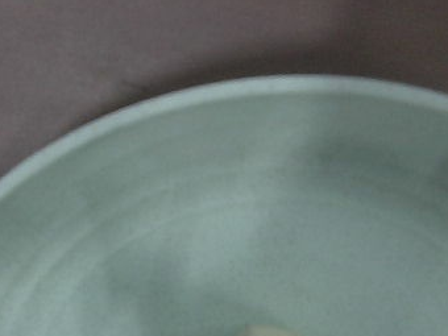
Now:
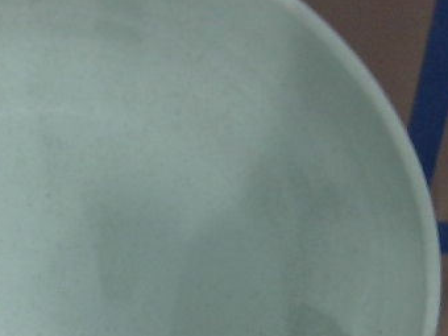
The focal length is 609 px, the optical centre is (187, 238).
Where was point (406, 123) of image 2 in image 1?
out of view
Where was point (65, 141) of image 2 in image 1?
[317, 302]
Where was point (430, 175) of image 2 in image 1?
out of view
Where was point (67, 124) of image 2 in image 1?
[324, 287]
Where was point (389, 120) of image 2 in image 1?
out of view
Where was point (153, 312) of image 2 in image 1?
out of view
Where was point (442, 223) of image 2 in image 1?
out of view
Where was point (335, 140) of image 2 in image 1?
out of view
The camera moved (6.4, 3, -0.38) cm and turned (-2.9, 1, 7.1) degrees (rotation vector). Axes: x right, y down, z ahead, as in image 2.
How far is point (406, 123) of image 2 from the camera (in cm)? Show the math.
In image 1: out of view, so can't triangulate
Estimated depth: about 16.4 cm
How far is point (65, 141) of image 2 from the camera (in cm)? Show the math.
In image 1: (317, 302)
Lens distortion: small
Corrected for the turn = (317, 302) rotated by (2.9, -1, -7.1) degrees = (310, 255)
Shift in x = 310 - 65 = 245 px
Pixels from centre = 310 - 187 = 123 px
Depth = (focal length * move right - pixels from centre * move ahead) / shift = (609 * 6.4 - 123 * (-0.38)) / 245 = (3897.6 - (-46.74)) / 245 = 3944.34 / 245 = 16.1 cm
